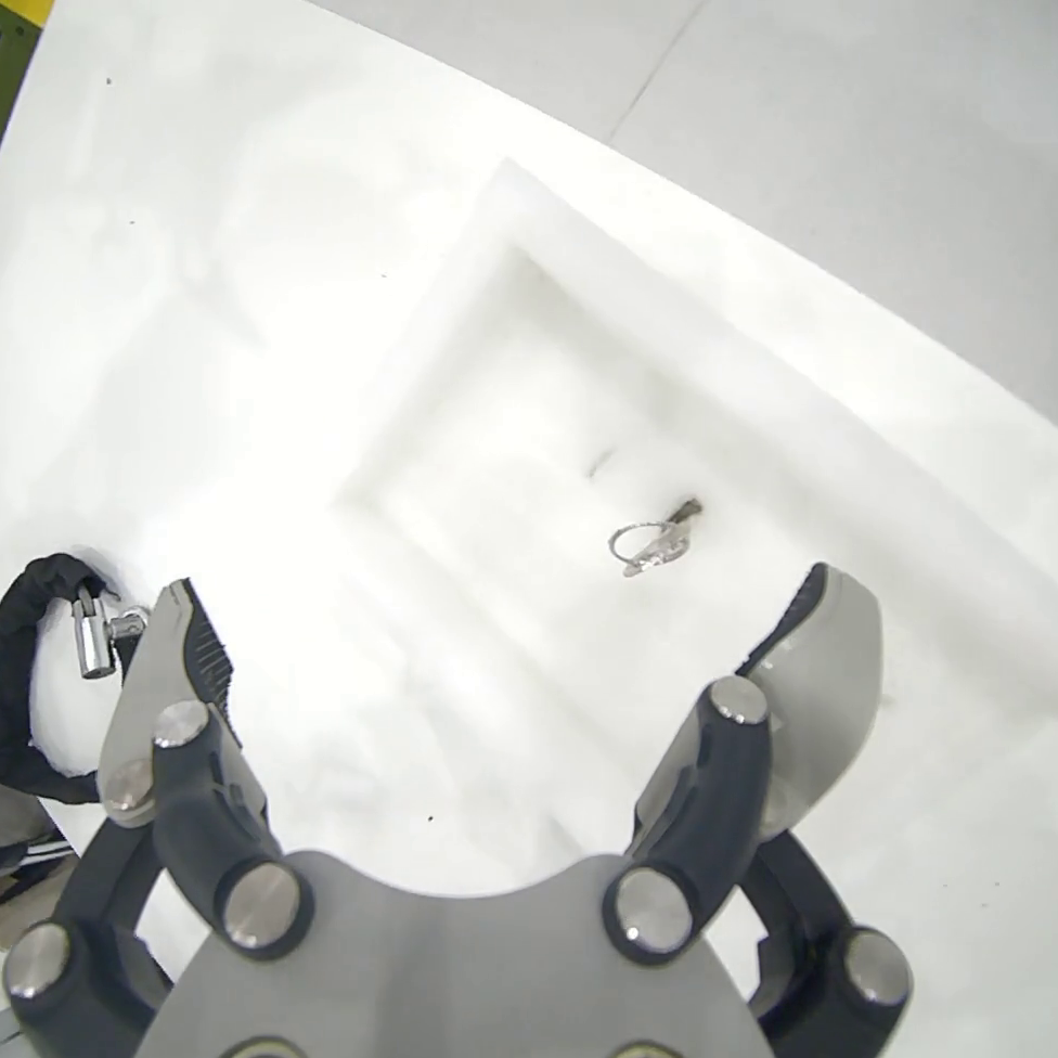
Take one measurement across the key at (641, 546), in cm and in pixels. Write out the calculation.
Real size ~ 3.0 cm
Opposite edges: (615, 558), (690, 526)
Size in the image = sqrt((690 - 615)**2 + (558 - 526)**2) = 82 px
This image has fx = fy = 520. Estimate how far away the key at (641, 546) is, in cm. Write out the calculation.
Depth = focal length * real size / size in the image = 520 * 3.0 / 82 = 19.0 cm
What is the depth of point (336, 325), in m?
0.25
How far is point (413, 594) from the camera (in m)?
0.24
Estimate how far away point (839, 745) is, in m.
0.08
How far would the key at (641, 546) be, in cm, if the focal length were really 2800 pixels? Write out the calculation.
Depth = focal length * real size / size in the image = 2800 * 3.0 / 82 = 102.4 cm
